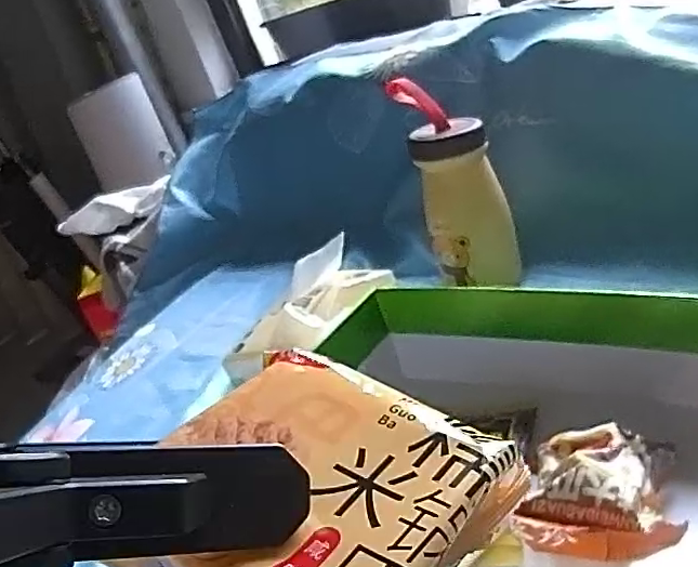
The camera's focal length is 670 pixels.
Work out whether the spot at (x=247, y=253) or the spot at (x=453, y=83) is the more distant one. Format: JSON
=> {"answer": "spot at (x=247, y=253)"}
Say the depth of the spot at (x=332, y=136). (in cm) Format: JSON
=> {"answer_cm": 71.8}
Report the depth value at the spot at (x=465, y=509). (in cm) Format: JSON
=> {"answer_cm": 11.7}
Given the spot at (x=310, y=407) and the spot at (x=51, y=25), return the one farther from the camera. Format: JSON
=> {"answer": "spot at (x=51, y=25)"}
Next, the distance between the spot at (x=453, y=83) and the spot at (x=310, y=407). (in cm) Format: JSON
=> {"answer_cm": 53.6}
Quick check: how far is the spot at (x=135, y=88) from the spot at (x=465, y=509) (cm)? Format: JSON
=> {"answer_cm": 127.9}
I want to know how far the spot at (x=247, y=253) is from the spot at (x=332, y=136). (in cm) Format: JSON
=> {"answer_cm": 18.0}
